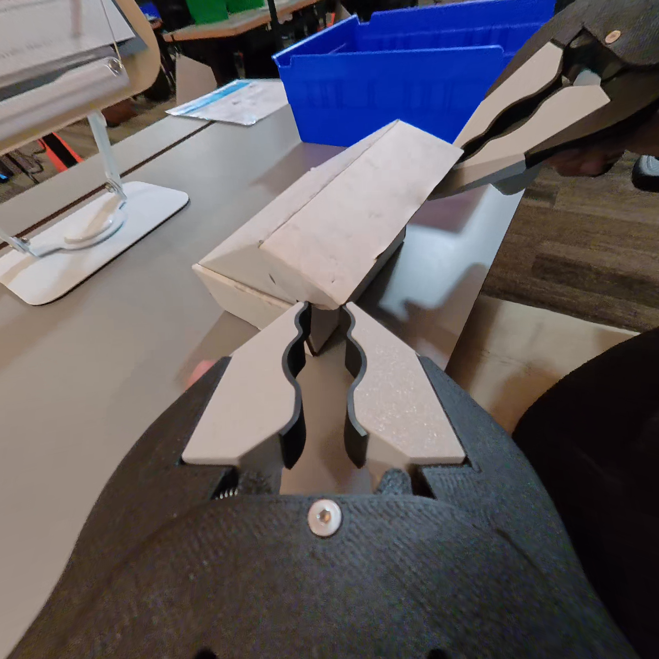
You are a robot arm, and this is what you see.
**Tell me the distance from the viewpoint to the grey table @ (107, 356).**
241mm

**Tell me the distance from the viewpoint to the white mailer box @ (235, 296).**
197mm

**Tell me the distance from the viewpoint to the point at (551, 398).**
217mm

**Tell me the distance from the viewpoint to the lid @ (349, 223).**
145mm

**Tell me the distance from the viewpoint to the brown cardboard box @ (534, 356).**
266mm

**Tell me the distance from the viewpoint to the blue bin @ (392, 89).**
315mm

